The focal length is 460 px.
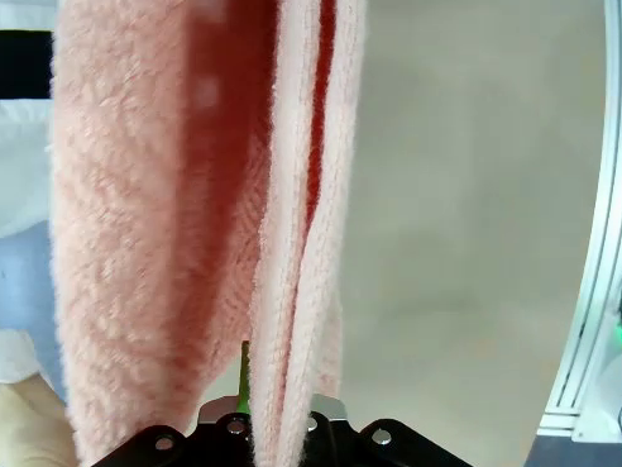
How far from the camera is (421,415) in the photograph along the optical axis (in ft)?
1.859

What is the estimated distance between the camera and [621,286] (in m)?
0.613

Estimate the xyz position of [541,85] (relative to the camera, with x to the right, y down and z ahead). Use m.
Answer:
(0.263, -0.167, 0.457)

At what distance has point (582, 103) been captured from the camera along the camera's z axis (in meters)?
0.451

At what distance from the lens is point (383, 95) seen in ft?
1.624

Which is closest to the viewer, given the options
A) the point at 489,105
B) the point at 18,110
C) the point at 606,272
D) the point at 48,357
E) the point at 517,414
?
the point at 18,110

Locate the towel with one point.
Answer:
(253, 214)

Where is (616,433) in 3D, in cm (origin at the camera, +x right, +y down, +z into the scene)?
(54.9, 34.5, 63.1)

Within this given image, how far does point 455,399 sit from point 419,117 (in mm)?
355

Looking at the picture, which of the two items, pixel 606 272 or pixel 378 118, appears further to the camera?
pixel 606 272

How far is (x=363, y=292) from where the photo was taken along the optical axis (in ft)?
1.795

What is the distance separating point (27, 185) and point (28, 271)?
1.561m

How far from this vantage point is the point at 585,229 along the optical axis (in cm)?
47.9

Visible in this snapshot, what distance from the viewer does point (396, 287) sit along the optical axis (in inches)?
21.18

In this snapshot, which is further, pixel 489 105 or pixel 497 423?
pixel 497 423

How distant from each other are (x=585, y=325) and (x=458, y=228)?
13.31 inches

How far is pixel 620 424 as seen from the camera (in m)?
0.546

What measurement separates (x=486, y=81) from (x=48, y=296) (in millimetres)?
1863
